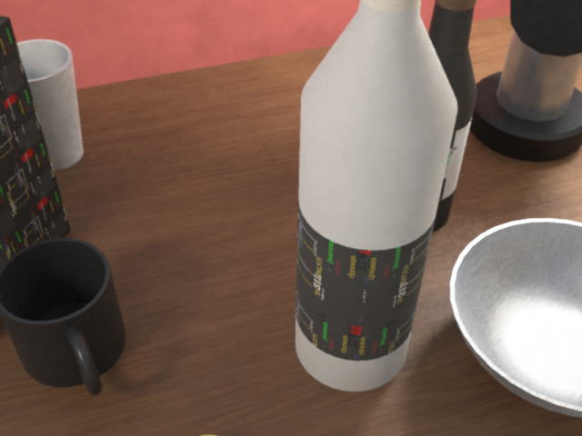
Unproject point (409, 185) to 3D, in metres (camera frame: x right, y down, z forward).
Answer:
(0.066, -0.018, 0.403)

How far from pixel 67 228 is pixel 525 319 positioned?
0.401 m

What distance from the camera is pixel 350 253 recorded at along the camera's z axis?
1.444ft

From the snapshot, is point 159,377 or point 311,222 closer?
point 311,222

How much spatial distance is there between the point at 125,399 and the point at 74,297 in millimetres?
103

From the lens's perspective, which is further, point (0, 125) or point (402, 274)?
point (0, 125)

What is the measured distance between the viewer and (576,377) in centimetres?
55.0

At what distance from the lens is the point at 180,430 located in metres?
0.520

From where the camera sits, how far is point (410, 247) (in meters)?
0.444

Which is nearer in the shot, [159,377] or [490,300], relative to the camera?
[159,377]

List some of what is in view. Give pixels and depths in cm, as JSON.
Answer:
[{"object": "cup", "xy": [54, 98], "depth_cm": 65.8}]

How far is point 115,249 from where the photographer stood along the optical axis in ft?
2.114

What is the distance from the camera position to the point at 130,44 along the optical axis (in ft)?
3.492

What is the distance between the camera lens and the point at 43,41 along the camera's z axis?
682 millimetres

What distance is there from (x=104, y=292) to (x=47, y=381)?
0.089 meters

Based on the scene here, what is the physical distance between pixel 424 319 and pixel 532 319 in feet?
0.285

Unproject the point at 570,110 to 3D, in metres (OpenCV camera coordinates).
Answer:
(0.284, -0.109, 0.740)

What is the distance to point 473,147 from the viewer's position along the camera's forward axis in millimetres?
751
